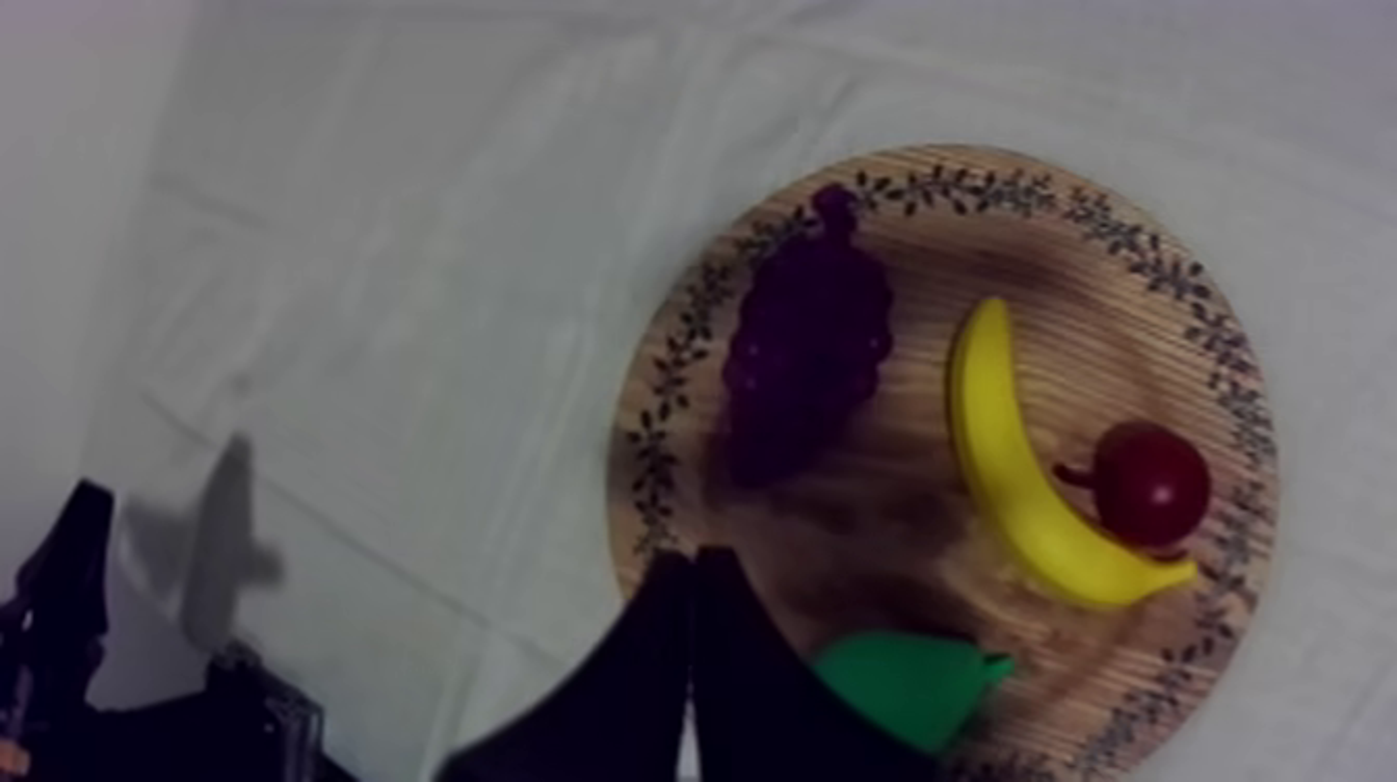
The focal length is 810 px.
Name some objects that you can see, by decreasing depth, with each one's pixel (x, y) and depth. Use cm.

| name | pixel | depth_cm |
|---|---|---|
| round wooden plate | [1117, 319] | 32.2 |
| purple grape bunch | [809, 344] | 32.2 |
| green toy fruit | [919, 689] | 30.1 |
| yellow banana | [1055, 543] | 29.9 |

